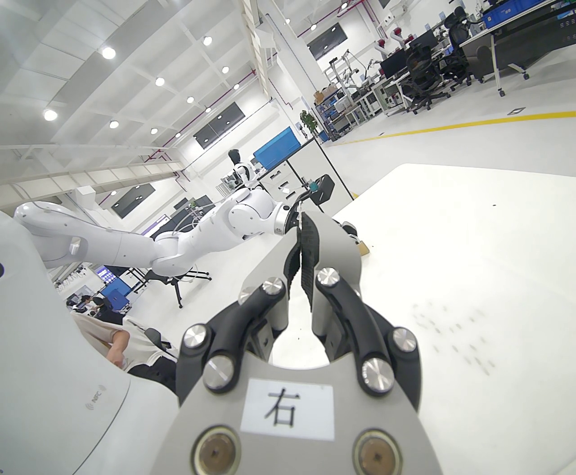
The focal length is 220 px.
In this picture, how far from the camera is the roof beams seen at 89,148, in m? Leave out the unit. 3.97
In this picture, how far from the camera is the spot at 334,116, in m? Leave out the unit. 5.68
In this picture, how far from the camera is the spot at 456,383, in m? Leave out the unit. 0.21
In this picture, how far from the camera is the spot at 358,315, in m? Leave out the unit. 0.07
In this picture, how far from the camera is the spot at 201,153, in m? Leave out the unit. 5.93
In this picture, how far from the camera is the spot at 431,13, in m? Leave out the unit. 3.97
